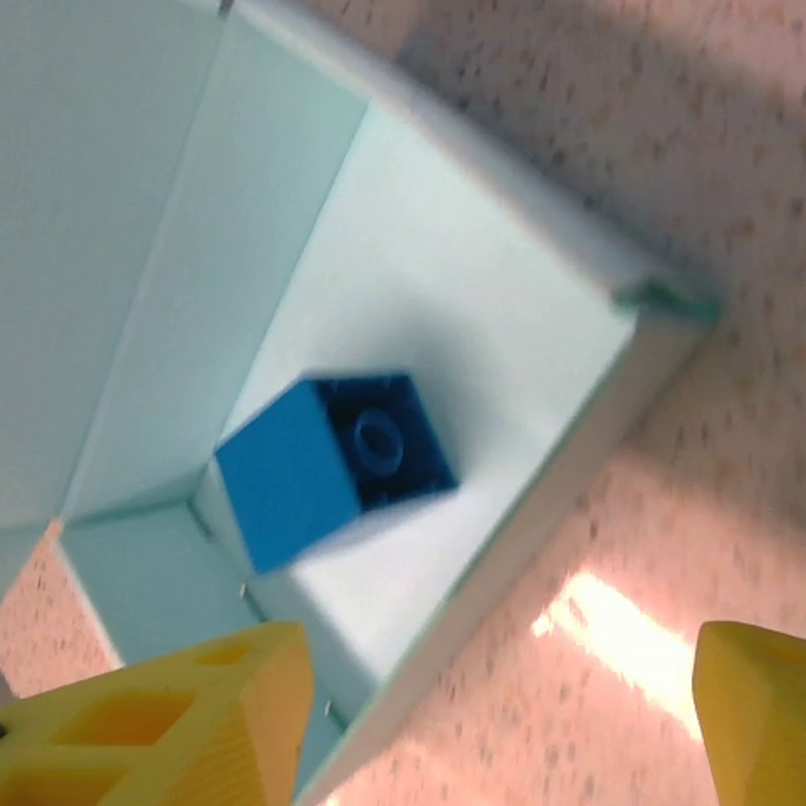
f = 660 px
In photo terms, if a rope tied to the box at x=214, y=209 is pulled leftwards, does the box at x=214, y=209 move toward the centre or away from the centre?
away from the centre

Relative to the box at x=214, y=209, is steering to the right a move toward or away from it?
away from

